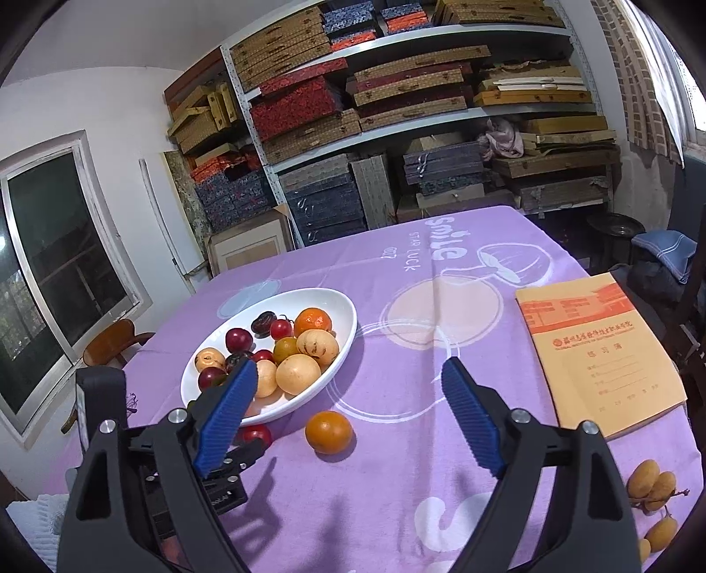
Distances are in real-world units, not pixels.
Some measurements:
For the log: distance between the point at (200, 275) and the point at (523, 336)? 182.0 cm
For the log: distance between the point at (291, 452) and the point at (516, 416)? 21.7 cm
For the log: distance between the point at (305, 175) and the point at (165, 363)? 121.4 cm
